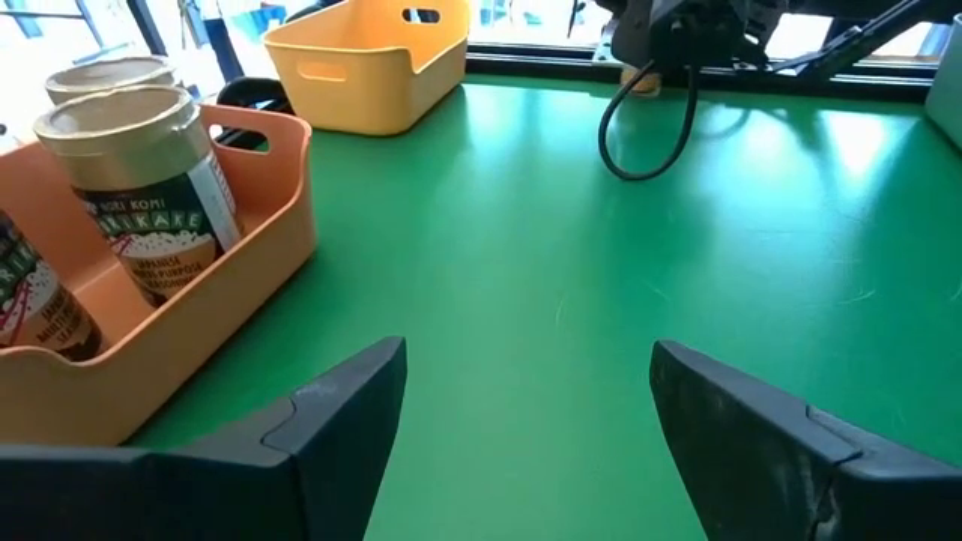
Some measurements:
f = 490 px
in-plane offset from the gripper axis to the orange bin at x=369, y=65: left 0.106 meters, then up 0.082 meters
in-plane offset from the gripper axis to the tan-lidded jar at x=125, y=134: left 0.151 meters, then up 0.043 meters
the orange bin at x=369, y=65 ahead of fingertips along the tool axis: 0.332 meters
